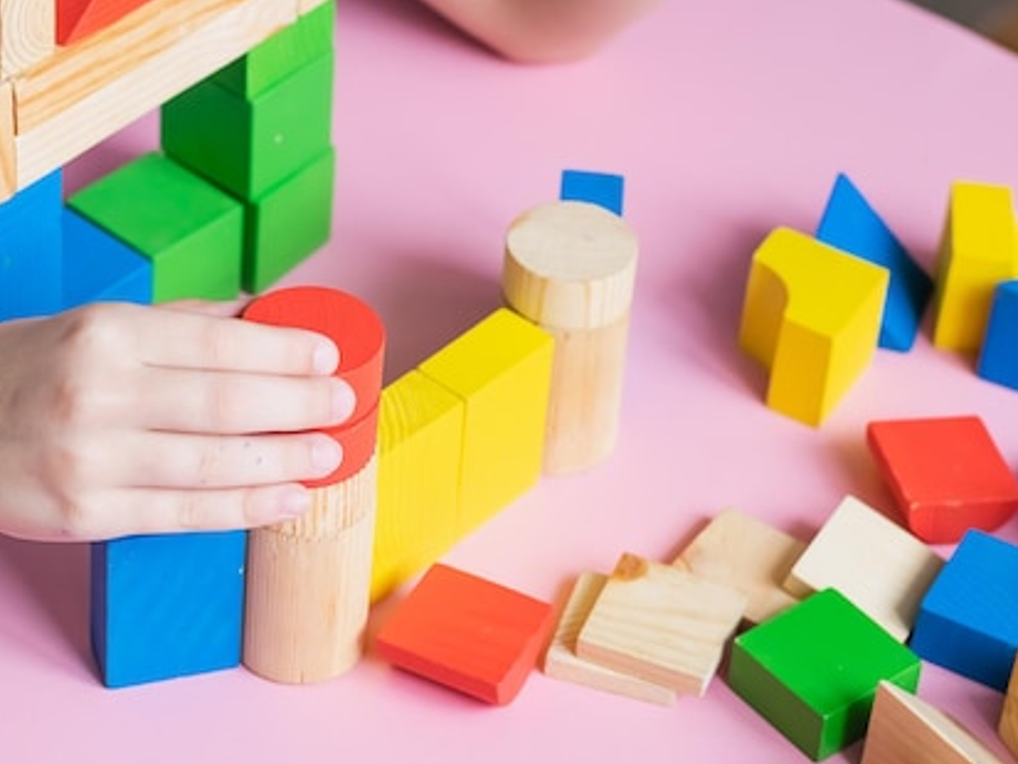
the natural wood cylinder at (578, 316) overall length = 5.8 cm
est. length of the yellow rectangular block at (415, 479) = 4.7 cm
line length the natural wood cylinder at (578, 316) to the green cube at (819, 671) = 9.6 cm
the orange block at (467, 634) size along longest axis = 3.4 cm
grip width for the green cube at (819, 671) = 3.3 cm
